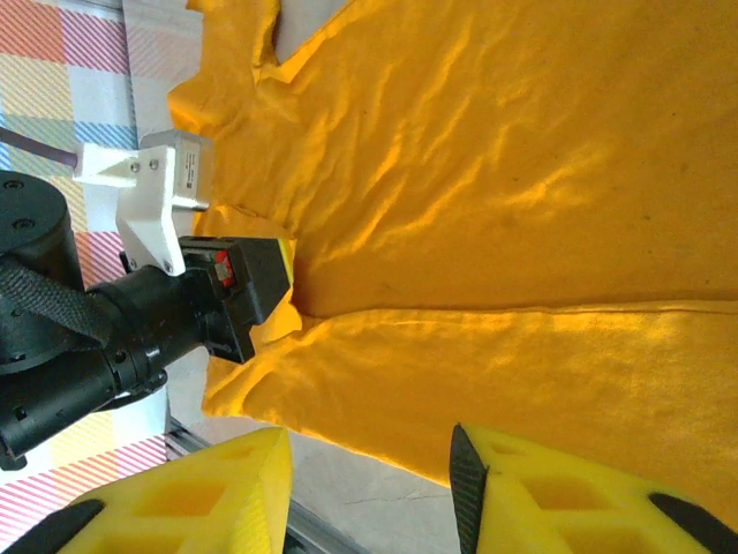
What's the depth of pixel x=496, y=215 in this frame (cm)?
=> About 23.8 centimeters.
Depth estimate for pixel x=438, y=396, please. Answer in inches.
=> About 11.1 inches.
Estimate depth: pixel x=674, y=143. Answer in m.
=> About 0.176 meters.
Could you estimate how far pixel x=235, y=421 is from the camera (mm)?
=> About 541 millimeters.
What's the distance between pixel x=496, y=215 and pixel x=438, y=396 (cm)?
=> About 11.8 centimeters.
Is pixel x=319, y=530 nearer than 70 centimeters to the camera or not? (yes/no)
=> Yes.
